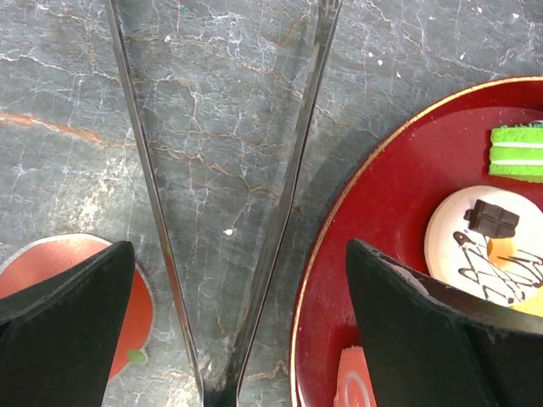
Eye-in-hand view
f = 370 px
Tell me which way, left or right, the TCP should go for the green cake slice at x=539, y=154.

Right.

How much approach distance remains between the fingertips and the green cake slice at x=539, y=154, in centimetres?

7 centimetres.

